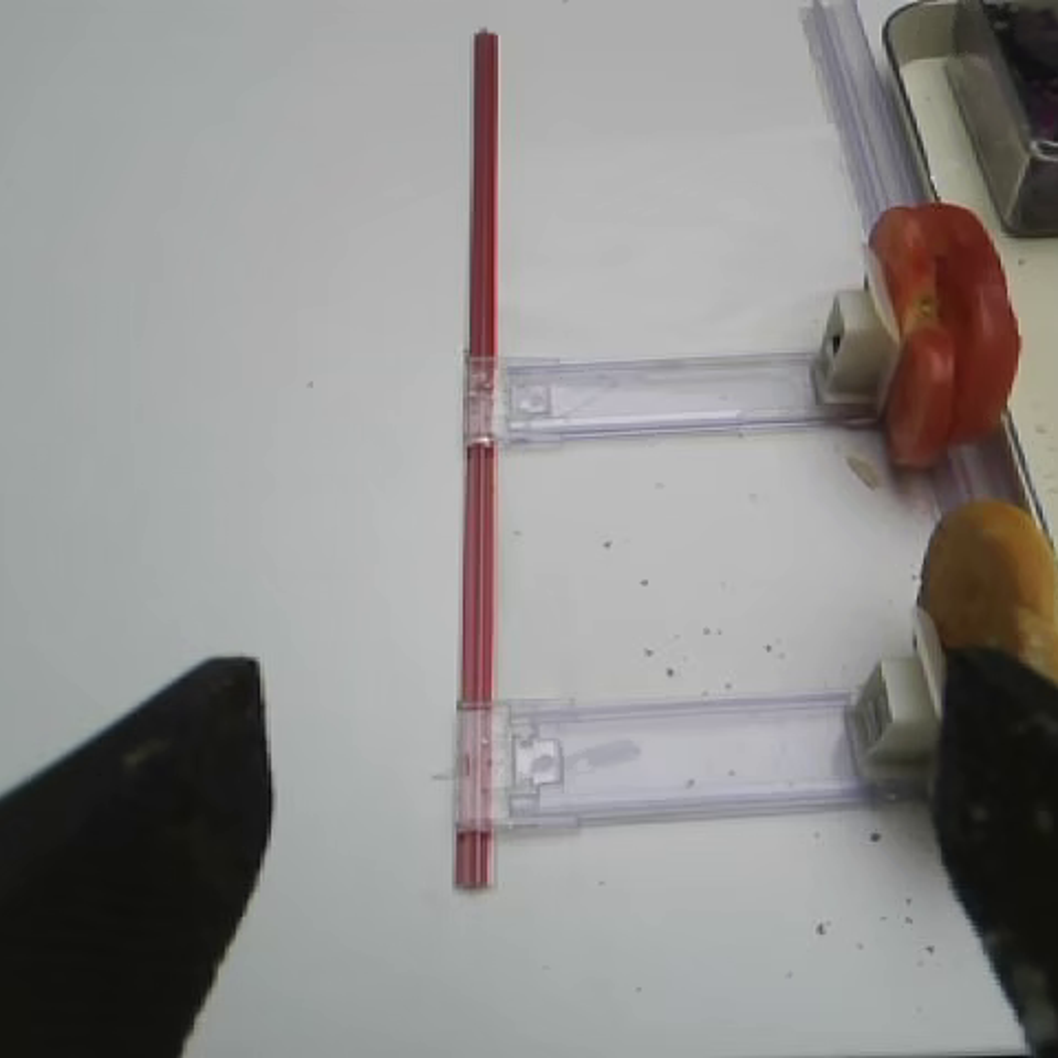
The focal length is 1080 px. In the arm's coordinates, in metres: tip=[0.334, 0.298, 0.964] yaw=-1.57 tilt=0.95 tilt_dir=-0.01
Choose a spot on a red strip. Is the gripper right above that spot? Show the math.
Red strip: pixel (474, 858)
Where the gripper would land: (584, 996)
Error right in the image ≈ -0.032 m
Error up in the image ≈ 0.037 m
Image right, in the arm's axes = (cos(yaw), sin(yaw)) = (cos(-1.57), sin(-1.57)) = (0.001, -1.000)
Image up, in the arm's axes = (-sin(yaw), cos(yaw)) = (1.000, 0.001)
Move = error right · image right + error up · image up = -0.032 · (0.001, -1.000) + 0.037 · (1.000, 0.001) = (0.037, 0.032) m
Goal = tip + move = (0.334, 0.298) + (0.037, 0.032) = (0.371, 0.330) m
Distance to move = √(0.037² + 0.032²) = 0.049 m
Lined up (within 0.02 m)? 0.049 ≥ 0.02, so no
